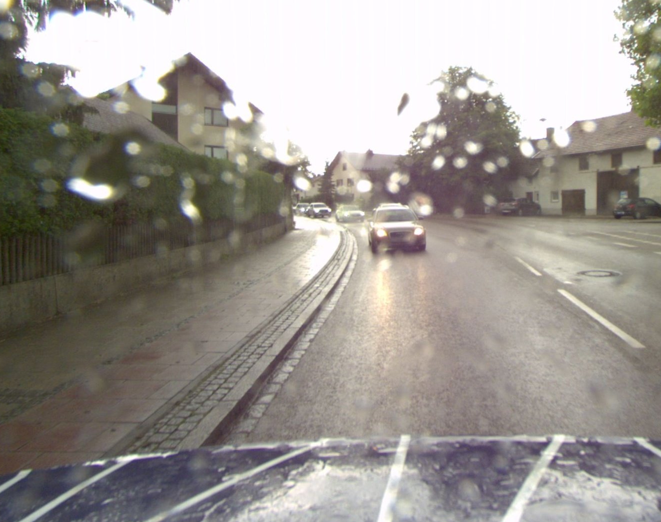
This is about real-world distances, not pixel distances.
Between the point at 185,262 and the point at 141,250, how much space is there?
5.45 ft

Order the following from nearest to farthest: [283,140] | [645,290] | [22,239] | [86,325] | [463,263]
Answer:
1. [22,239]
2. [86,325]
3. [645,290]
4. [463,263]
5. [283,140]

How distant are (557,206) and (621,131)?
26.7 ft

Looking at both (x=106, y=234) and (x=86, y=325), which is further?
(x=106, y=234)

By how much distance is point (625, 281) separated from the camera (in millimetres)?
7825

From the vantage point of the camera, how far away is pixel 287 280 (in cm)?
989

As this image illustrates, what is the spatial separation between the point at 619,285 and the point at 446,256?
609cm

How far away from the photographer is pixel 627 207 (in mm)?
26448

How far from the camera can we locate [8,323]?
5.90 metres

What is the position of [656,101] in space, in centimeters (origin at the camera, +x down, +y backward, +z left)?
(-430, -1076, -894)

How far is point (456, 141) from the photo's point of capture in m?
40.6

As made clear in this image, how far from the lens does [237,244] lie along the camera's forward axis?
13.7 meters

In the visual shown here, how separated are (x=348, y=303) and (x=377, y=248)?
638 centimetres

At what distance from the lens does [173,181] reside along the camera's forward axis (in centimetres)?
957

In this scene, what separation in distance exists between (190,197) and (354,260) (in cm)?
516

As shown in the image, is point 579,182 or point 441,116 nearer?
point 579,182

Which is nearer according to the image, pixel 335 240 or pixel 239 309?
pixel 239 309

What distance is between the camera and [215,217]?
11886 millimetres

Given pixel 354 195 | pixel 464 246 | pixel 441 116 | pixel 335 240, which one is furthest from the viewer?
pixel 354 195

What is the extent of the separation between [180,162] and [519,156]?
1663 inches

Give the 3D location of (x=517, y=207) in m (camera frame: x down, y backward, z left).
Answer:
(-4.34, -35.75, -15.73)

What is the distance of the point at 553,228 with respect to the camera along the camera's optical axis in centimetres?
2187

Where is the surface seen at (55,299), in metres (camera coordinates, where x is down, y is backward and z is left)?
(0.44, -6.62, 3.42)
